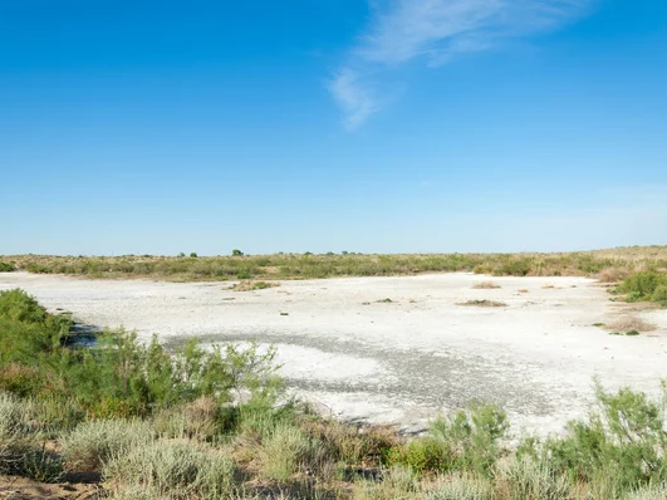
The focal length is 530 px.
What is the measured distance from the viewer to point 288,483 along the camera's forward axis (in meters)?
5.43

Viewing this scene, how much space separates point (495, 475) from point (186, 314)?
1848cm

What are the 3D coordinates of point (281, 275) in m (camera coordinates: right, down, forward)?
(-4.69, 2.35, 47.63)

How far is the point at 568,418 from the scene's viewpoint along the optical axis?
331 inches

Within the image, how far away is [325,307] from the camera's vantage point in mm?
24015

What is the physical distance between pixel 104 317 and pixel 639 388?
1848cm

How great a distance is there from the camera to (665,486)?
15.1 ft

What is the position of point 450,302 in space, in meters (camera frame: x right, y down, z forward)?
(5.61, 2.52, 25.49)

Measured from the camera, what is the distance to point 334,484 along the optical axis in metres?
5.49

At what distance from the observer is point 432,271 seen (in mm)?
51689

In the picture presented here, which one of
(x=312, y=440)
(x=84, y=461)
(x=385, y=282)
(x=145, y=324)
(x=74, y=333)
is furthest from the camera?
(x=385, y=282)

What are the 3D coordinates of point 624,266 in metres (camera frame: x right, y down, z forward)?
(21.15, 1.25, 38.87)

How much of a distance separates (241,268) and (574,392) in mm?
45960

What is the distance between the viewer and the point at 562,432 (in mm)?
7846

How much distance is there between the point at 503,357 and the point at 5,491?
11268 mm

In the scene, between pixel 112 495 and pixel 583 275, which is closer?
pixel 112 495

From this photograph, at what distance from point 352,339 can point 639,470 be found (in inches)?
432

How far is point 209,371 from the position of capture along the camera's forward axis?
8.61 meters

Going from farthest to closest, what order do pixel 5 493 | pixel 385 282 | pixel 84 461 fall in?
pixel 385 282
pixel 84 461
pixel 5 493

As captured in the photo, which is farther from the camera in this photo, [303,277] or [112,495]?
[303,277]

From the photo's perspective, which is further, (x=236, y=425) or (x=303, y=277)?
(x=303, y=277)

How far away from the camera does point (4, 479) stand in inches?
190

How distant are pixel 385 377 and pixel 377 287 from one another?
23336 mm
